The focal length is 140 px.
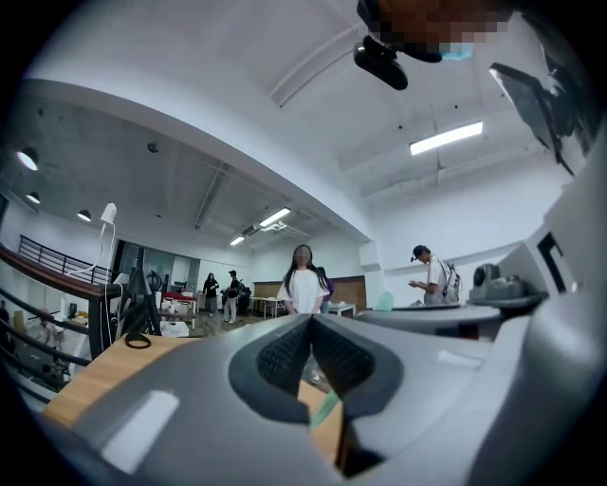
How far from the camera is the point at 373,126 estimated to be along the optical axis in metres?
1.769

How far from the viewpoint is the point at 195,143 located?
821 millimetres

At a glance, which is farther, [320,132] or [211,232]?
[211,232]

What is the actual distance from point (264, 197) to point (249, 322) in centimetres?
361.5

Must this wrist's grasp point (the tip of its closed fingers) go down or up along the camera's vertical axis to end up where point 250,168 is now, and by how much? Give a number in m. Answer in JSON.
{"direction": "up", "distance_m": 0.720}

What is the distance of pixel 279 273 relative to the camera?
4886 mm

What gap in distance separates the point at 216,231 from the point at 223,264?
1359 millimetres

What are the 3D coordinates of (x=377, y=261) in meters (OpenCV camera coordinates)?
(1.444, 0.382, 2.735)

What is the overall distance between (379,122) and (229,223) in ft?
16.299

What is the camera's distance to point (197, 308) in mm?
4157

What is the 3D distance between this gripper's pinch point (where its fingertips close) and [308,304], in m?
1.375

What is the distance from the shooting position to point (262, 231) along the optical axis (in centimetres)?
483.0

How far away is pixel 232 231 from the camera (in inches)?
206.56

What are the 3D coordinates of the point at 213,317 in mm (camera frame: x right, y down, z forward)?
(-2911, 2359, 3753)

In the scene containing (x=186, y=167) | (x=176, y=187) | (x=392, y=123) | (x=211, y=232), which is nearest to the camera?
(x=392, y=123)

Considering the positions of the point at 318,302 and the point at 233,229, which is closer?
the point at 318,302

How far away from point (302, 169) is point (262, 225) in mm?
2410

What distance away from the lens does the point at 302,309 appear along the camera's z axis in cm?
134.6

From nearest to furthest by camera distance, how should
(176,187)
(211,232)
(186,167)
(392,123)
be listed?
(392,123), (186,167), (176,187), (211,232)

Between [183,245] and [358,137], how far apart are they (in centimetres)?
607.5

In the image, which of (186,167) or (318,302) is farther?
(186,167)

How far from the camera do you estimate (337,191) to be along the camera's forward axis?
7.054 feet

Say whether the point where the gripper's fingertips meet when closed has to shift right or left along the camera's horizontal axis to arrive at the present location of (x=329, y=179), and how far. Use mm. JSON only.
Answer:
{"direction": "right", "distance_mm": 345}

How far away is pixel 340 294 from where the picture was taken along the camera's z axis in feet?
11.215

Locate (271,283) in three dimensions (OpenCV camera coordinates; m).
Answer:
(-1.260, 1.482, 5.035)

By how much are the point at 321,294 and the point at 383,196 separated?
2.814m

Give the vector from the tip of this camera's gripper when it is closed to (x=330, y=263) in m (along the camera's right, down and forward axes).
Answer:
(0.643, 0.500, 3.666)
